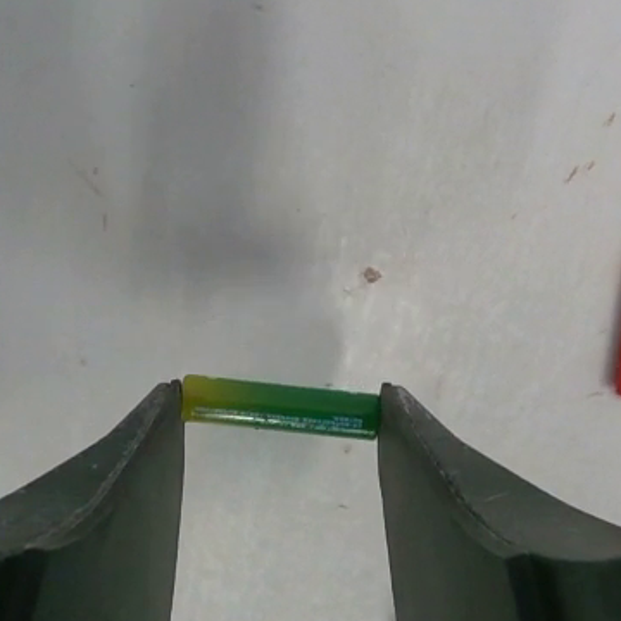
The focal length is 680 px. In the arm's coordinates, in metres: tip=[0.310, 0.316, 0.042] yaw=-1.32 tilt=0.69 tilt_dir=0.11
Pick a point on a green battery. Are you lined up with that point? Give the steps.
Green battery: at (328, 413)
Spot straight below the gripper: (283, 399)
Gap right in the picture ≈ 0.008 m
Gap up in the picture ≈ 0.000 m
Picture right, in the arm's axes = (cos(yaw), sin(yaw)) = (cos(-1.32), sin(-1.32)) = (0.248, -0.969)
Picture up, in the arm's axes = (-sin(yaw), cos(yaw)) = (0.969, 0.248)
Move = gap right × picture right + gap up × picture up = 0.008 × (0.248, -0.969) + 0.000 × (0.969, 0.248) = (0.002, -0.008) m
Target = tip + move = (0.310, 0.316) + (0.002, -0.008) = (0.312, 0.308) m
Length of the move = √(0.002² + (-0.008)²) = 0.008 m
Lined up (within 0.02 m)? 0.008 < 0.02, so yes
